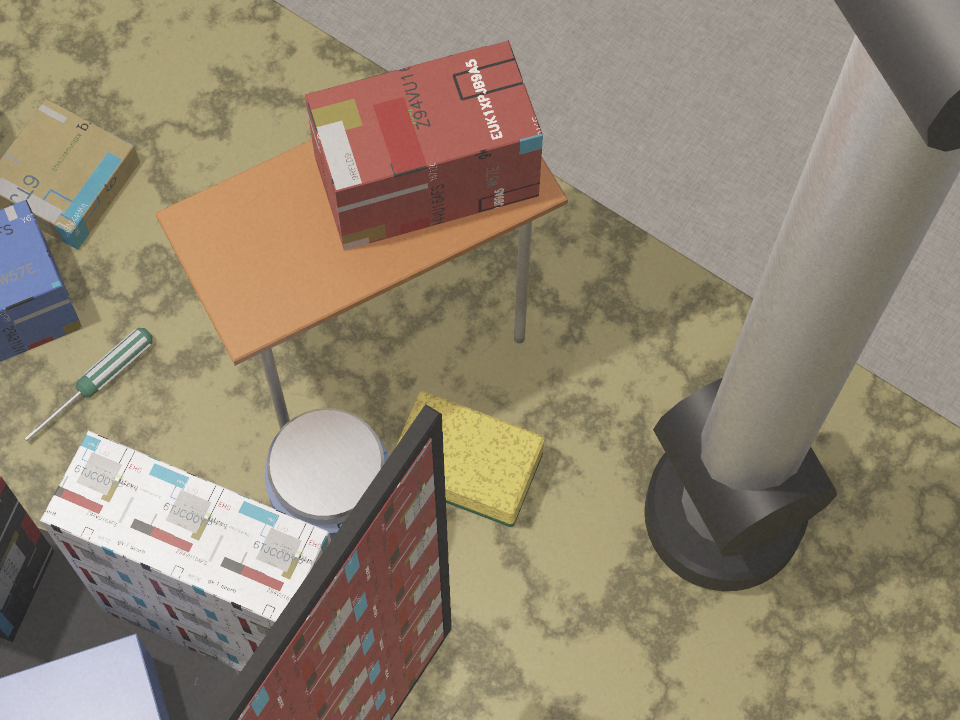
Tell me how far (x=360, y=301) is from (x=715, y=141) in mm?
1376

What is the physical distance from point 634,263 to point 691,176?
1068 millimetres

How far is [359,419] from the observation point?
1228 millimetres

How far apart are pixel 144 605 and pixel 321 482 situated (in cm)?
13.3

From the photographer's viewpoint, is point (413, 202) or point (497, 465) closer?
point (413, 202)

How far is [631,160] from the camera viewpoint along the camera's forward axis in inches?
96.66

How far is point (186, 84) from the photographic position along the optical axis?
145.3 centimetres

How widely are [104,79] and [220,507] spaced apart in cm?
45.8

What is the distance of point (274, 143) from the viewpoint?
1.436m

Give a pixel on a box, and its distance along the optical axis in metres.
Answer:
(178, 550), 1.111 metres

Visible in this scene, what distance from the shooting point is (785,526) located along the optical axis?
1.233m

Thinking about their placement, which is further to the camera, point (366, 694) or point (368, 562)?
point (366, 694)

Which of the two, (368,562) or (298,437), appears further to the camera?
(298,437)

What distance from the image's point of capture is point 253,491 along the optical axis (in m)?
1.341

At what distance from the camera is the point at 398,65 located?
8.212 ft

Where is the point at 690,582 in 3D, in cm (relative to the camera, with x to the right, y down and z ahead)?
(13.8, 14.6, 131.4)

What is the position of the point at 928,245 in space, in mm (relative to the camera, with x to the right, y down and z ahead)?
(541, -138, 2414)

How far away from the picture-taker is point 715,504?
47.20 inches
